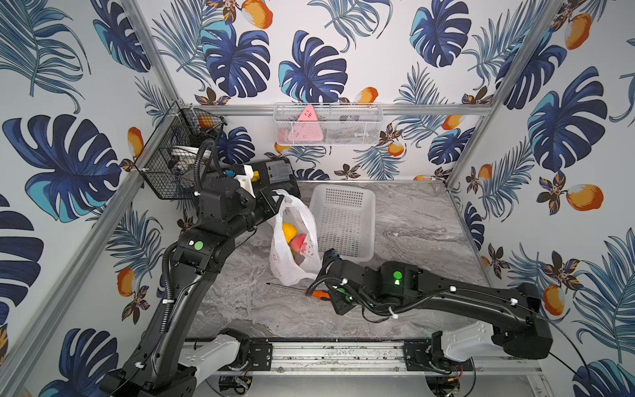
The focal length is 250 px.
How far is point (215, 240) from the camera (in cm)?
43.3
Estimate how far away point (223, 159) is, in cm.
119.0
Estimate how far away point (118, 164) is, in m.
0.679
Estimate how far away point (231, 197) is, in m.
0.454
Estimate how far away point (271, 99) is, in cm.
93.4
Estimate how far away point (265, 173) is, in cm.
102.3
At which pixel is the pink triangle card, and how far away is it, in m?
(307, 127), 0.947 m
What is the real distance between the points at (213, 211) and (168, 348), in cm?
22.5
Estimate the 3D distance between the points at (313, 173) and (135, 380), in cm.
101.0
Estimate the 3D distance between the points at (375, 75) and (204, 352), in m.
0.959
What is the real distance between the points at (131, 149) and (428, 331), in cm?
108.2
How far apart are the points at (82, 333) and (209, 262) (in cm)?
43.1
